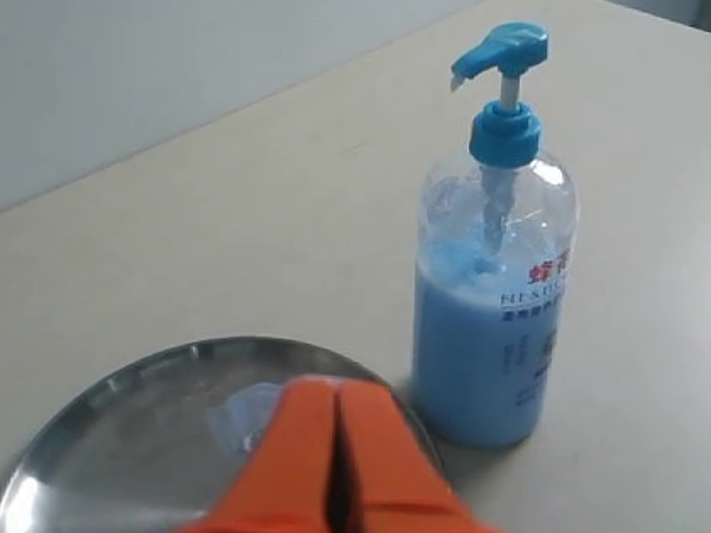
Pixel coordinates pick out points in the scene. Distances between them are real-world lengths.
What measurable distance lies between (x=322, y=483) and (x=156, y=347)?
0.518 m

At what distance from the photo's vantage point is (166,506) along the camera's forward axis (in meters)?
0.487

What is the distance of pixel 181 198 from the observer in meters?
0.727

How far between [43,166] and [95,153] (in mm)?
50

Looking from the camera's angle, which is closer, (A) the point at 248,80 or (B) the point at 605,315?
(B) the point at 605,315

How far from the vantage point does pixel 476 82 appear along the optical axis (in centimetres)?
87.5

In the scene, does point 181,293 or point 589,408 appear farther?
point 181,293

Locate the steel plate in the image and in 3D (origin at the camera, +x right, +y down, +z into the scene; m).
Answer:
(85, 516), at (-0.154, 0.142, 0.481)

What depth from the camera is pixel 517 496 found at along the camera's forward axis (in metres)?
0.497

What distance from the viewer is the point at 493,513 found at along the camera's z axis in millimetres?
490

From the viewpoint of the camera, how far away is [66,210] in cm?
71.4

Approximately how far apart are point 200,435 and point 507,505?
190 millimetres

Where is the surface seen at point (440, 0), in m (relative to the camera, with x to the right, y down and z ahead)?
(0.103, -0.320, 0.993)

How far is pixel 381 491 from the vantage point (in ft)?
0.290

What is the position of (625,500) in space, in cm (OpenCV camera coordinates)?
(15.5, 13.4, 49.6)

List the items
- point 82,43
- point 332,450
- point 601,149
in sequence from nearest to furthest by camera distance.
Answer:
point 332,450, point 82,43, point 601,149

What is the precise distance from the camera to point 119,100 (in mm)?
745

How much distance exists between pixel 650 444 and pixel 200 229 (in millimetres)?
379
